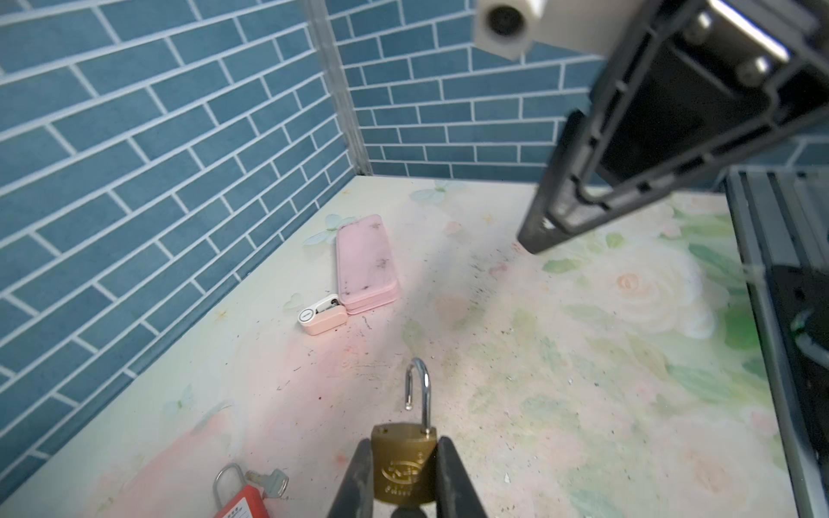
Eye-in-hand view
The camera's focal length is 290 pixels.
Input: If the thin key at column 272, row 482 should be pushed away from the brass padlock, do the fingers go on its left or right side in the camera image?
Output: right
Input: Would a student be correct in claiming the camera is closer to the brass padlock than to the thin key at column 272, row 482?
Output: yes
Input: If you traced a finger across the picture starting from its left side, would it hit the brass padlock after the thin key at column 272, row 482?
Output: yes
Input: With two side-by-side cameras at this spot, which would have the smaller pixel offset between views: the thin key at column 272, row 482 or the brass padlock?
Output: the thin key
